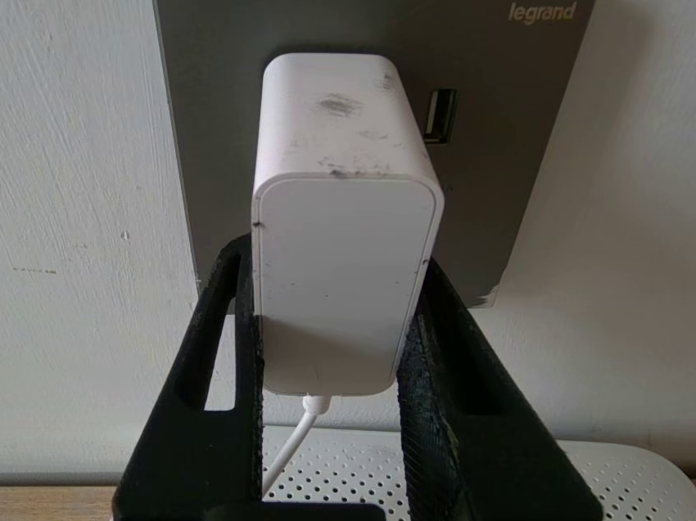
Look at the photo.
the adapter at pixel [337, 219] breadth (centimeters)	3.1
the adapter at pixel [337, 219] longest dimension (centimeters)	7.4
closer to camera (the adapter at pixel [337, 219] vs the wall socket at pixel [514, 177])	adapter
